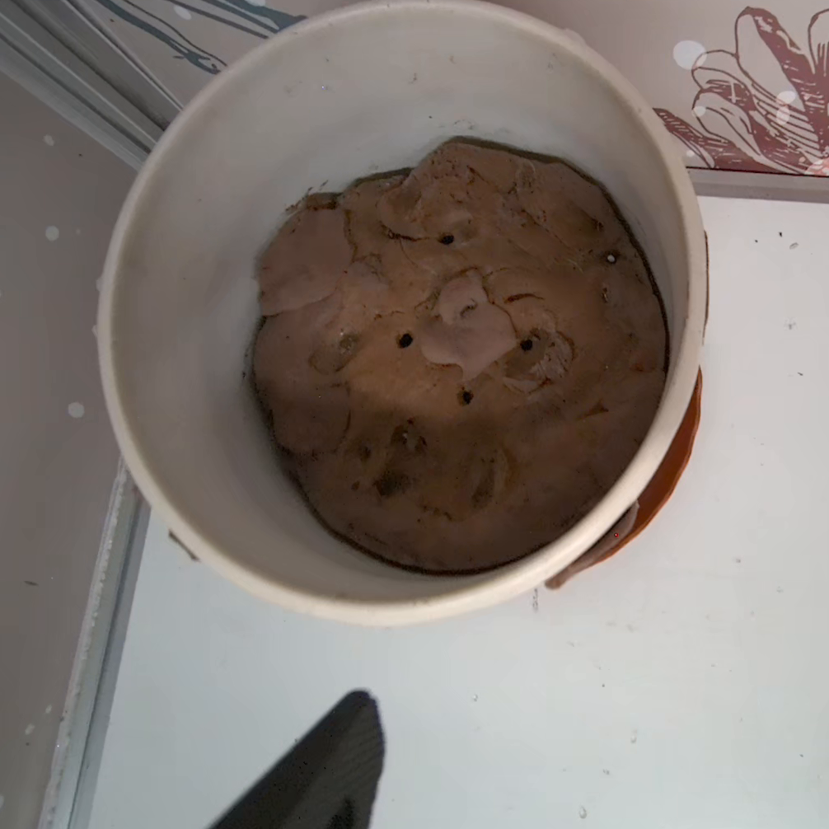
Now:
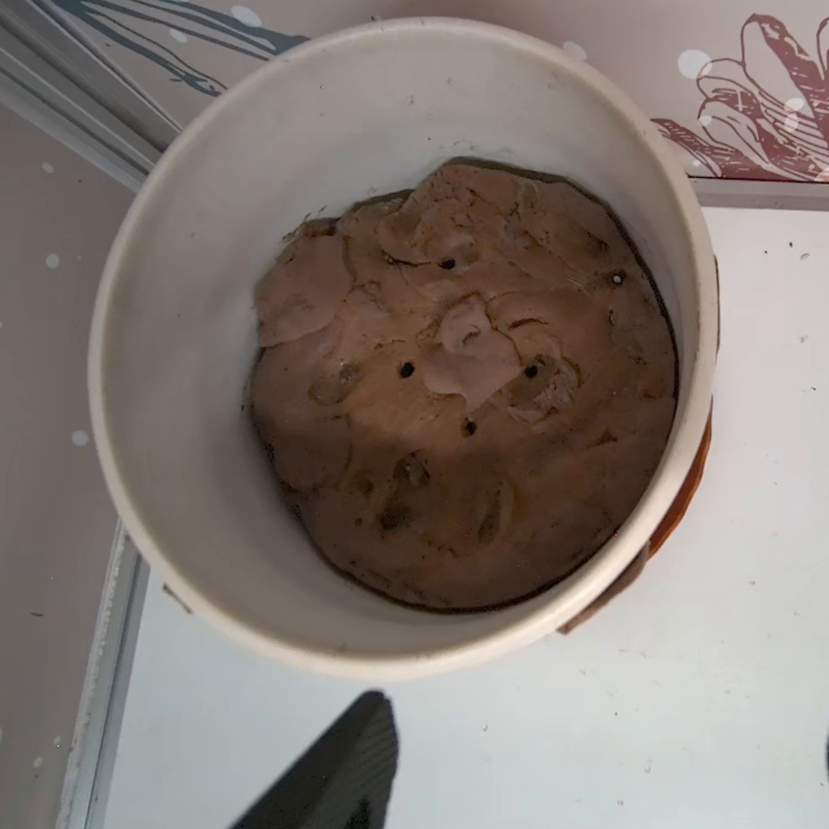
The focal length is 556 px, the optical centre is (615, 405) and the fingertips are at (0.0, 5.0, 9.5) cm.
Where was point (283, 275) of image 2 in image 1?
[286, 246]
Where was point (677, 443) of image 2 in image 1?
[664, 407]
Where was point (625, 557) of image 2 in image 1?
[612, 514]
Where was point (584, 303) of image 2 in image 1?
[579, 280]
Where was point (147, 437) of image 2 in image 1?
[155, 393]
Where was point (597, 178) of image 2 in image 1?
[594, 159]
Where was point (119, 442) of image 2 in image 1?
[128, 396]
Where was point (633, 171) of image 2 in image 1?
[629, 153]
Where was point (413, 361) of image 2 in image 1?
[411, 332]
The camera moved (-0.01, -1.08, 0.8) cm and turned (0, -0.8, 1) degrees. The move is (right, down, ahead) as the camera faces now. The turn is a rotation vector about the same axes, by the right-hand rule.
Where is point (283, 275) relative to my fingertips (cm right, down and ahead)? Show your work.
In image 1: (286, 246)
Lens distortion: small, but non-square pixels can throw off triangulation
Estimated depth ≈ 23.7 cm
Right of the camera ≈ -14.1 cm
Down from the camera ≈ -5.2 cm
From the fingertips = (right, down, depth) - fingertips = (-14.1, -5.2, 23.7) - (0.0, 5.0, 9.5) = (-14.1, -10.2, 14.2) cm
Would closing now pinch that exact spot? no
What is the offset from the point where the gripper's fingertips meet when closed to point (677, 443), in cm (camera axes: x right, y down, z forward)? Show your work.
In image 1: (664, 407)
Lens distortion: small
Corrected for the turn = (664, 407) rotated by (0, 0.8, -1) degrees = (672, 406)
Shift in y = 406 - 443 = -37 px
Pixels from centre = 406 - 405 = 1 px
Depth = (focal length * move down - pixels from centre * move ahead) / shift = (556 * (-1.08) - 1 * 0.8) / (-37) = (-600.48 - 0.8) / (-37) = -601.28 / (-37) = 16.3 cm
Right of the camera = (x - centre x) * depth / focal length = (677 - 615) * 16.3 / 556 = 1.8 cm
Down from the camera = (y - centre y) * depth / focal length = (443 - 405) * 16.3 / 556 = 1.1 cm
From the fingertips = (right, down, depth) - fingertips = (1.8, 1.1, 16.3) - (0.0, 5.0, 9.5) = (1.8, -3.9, 6.8) cm
Would closing now pinch that exact spot? no
